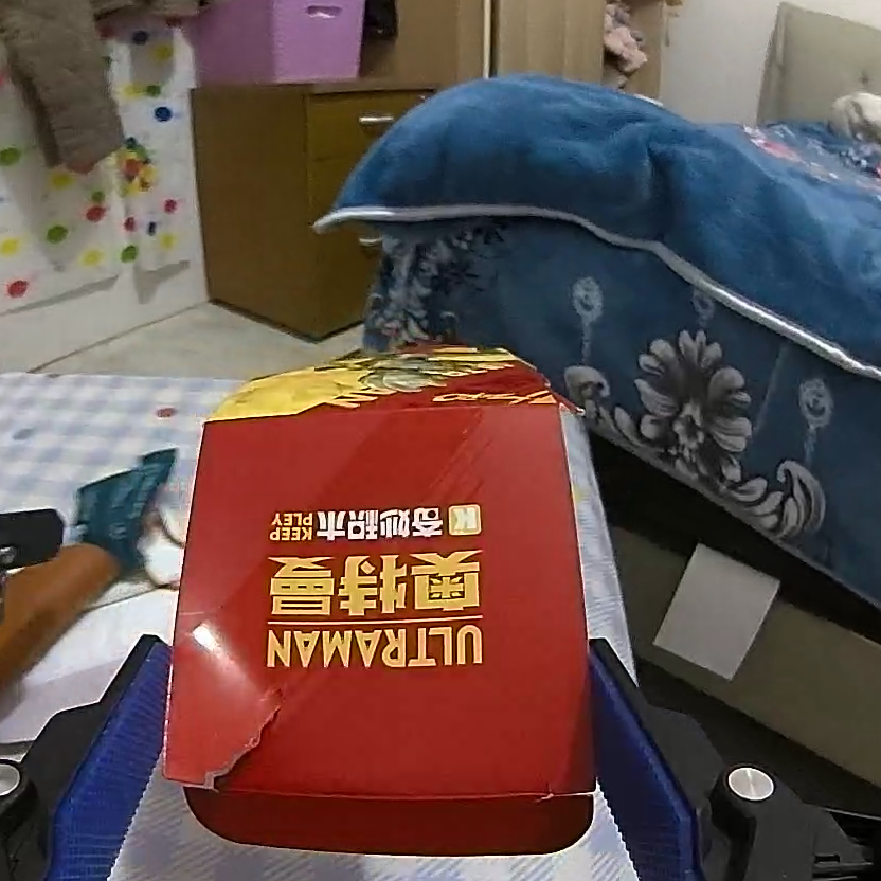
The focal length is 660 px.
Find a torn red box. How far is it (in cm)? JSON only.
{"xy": [379, 660], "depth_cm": 11.4}
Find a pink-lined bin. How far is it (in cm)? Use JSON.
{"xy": [280, 34], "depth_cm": 114.1}
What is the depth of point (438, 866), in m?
0.179
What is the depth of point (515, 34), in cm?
127.5
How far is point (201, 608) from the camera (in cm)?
12.3
